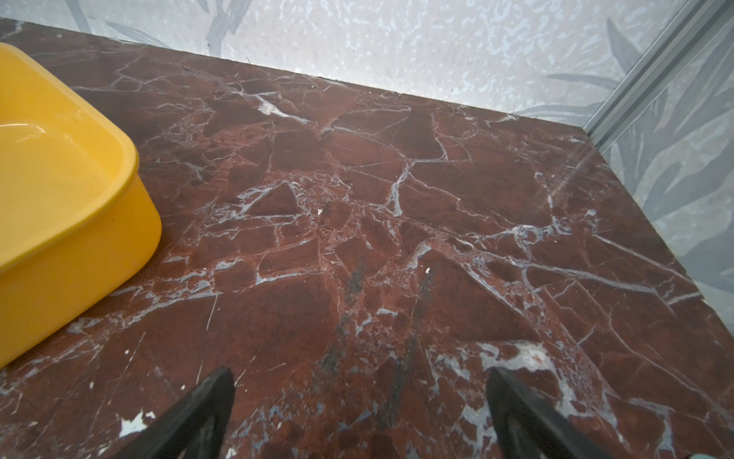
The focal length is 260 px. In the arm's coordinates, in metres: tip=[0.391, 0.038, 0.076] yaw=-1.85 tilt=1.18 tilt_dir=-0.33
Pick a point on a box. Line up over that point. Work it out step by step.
Box: at (59, 199)
Spot straight below the gripper: (346, 410)
Offset right in the image ~ -0.225 m
Offset up in the image ~ 0.120 m
Image right, in the arm's axes = (cos(yaw), sin(yaw)) = (cos(-1.85), sin(-1.85)) = (-0.276, -0.961)
Image up, in the arm's axes = (-sin(yaw), cos(yaw)) = (0.961, -0.276)
Move = offset right * image right + offset up * image up = -0.225 * (-0.276, -0.961) + 0.120 * (0.961, -0.276) = (0.177, 0.183) m
New position = tip + move = (0.391, 0.038) + (0.177, 0.183) = (0.568, 0.221) m
Distance to move = sqrt(0.177**2 + 0.183**2) = 0.255 m
Lined up before moving (within 0.02 m)? 0.255 >= 0.02, so no
